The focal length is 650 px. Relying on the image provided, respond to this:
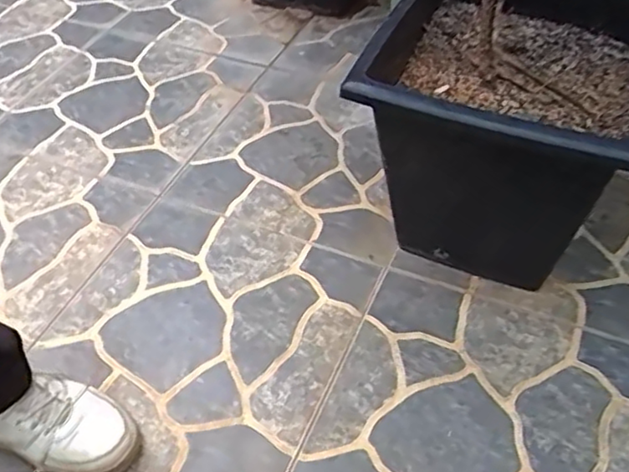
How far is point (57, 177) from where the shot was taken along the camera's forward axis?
111.8cm

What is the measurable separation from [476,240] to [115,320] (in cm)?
51.1

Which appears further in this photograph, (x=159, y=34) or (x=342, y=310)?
(x=159, y=34)

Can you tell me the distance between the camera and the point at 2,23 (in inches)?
58.08

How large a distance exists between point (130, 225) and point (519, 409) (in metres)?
0.64

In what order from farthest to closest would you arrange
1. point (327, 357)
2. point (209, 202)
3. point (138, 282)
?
point (209, 202) → point (138, 282) → point (327, 357)

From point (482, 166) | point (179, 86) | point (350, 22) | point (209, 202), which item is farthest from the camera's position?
point (350, 22)

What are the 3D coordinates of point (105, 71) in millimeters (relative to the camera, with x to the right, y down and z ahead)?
(-426, -336, 1331)

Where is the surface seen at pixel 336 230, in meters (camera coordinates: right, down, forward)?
(0.035, -0.008, 1.012)

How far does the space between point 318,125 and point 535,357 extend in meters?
0.56

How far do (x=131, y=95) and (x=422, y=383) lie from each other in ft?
2.66

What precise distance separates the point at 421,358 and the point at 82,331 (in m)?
0.47

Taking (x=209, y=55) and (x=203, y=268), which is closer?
(x=203, y=268)

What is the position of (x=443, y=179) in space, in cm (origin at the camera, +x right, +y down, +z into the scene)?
(15.8, -6.9, 78.7)

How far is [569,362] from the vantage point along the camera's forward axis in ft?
2.73

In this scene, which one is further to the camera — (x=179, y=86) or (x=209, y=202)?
(x=179, y=86)

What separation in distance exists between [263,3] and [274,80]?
293 mm

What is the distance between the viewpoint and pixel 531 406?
79.9 centimetres

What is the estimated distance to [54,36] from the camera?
4.605 ft

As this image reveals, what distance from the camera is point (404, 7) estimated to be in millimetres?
854

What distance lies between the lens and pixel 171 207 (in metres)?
1.06

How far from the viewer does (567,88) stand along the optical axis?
0.81 meters

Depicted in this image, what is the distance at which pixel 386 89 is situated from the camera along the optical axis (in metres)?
0.71
